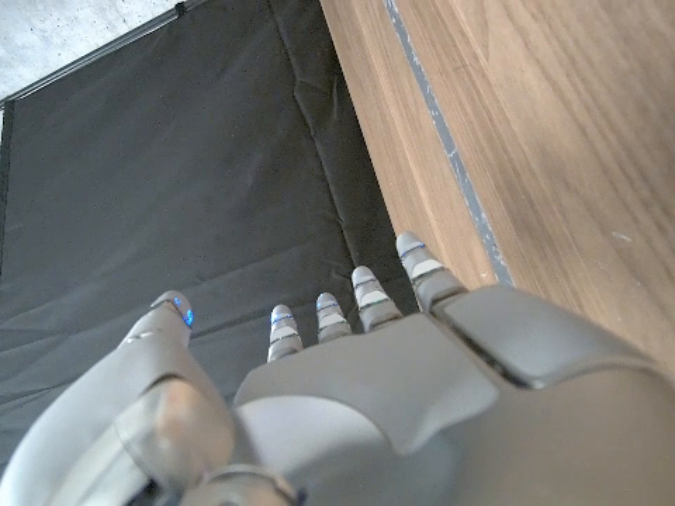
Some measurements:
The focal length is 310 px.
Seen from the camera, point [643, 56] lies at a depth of fourteen centimetres.
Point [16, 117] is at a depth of seventy-two centimetres.
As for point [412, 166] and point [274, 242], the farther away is point [274, 242].
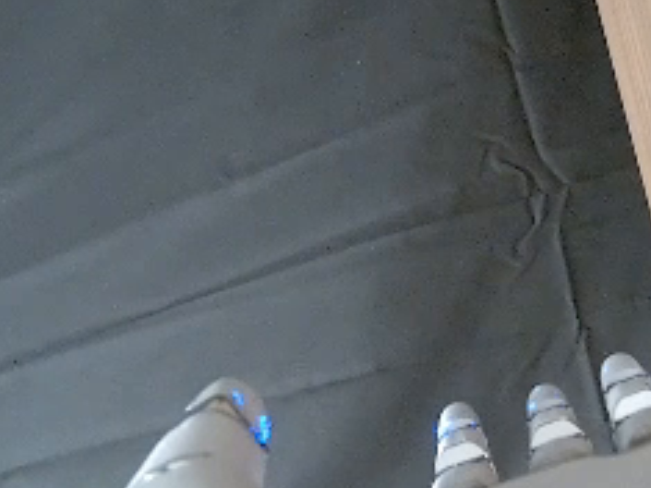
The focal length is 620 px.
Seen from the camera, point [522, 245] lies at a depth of fifty-three centimetres.
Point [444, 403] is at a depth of fifty-two centimetres.
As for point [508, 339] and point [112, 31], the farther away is point [112, 31].
